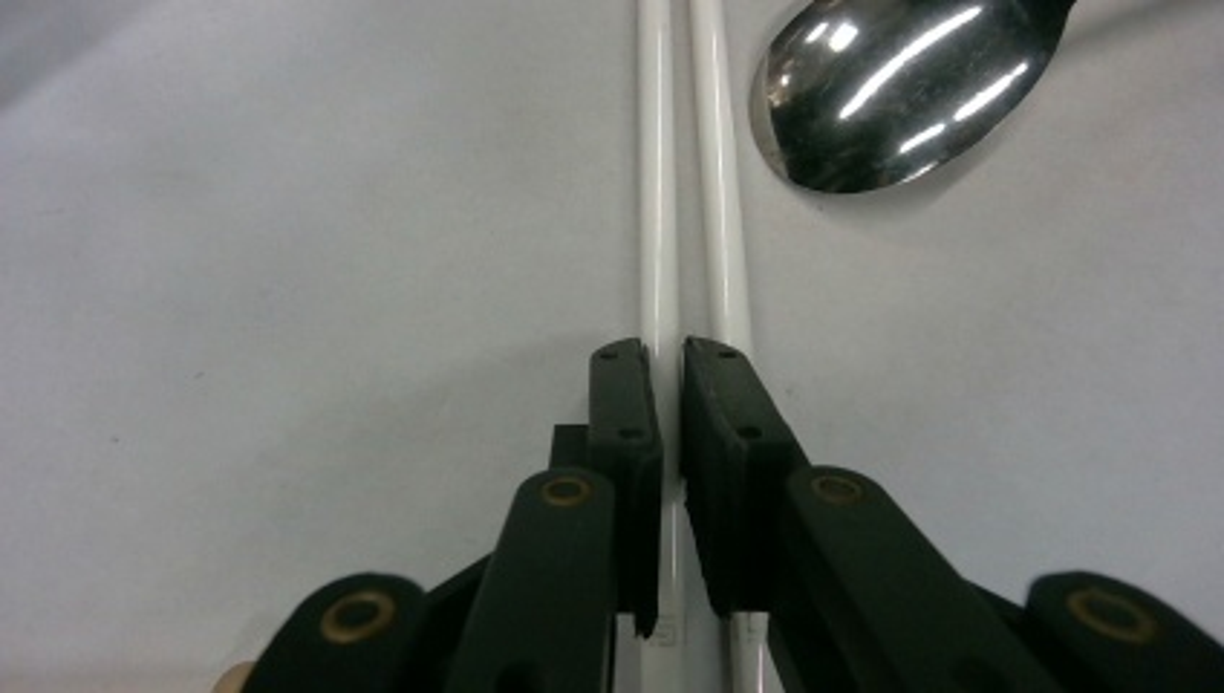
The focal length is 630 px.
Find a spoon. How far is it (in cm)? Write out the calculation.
Location: (893, 79)
Opposite edges: (752, 96), (1023, 96)
Span in the image = 1023 - 752 = 271 px
Real span ≈ 4.6 cm
Distance from the camera = focal length · real span / span in the image = 630 · 4.6 / 271 = 10.7 cm
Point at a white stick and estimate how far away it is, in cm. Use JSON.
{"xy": [656, 111], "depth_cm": 11.5}
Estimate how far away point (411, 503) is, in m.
0.108
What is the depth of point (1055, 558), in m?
0.112
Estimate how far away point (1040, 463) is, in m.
0.113
